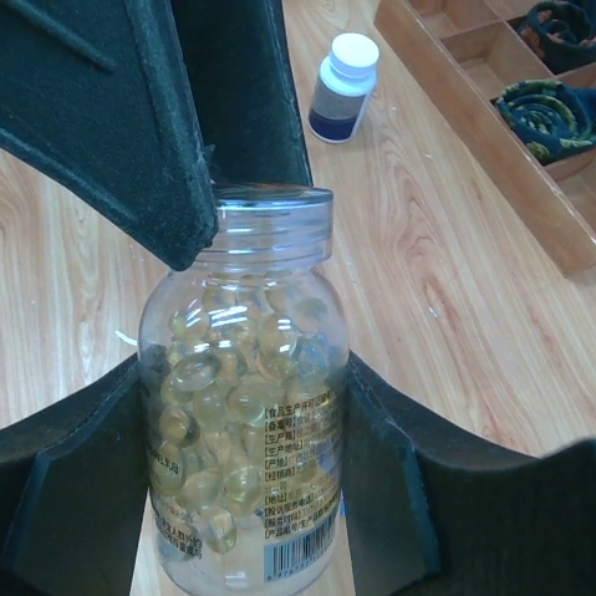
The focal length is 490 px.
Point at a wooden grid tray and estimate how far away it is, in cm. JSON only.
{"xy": [589, 205], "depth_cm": 46.2}
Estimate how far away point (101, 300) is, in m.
0.378
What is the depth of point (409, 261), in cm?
42.1
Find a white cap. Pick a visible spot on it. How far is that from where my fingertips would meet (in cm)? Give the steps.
Where the fingertips would meet: at (247, 359), depth ≈ 14.9 cm
White cap: at (353, 55), depth ≈ 39.2 cm
Forward = object depth - fingertip depth = 39.2 - 14.9 = 24.3 cm
Right of the fingertips ≈ 7.6 cm
Down from the fingertips ≈ -21.5 cm
Straight-line distance = √(forward² + right² + down²) = √(24.3² + 7.6² + (-21.5)²) = 33.3 cm
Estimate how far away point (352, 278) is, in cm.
40.8
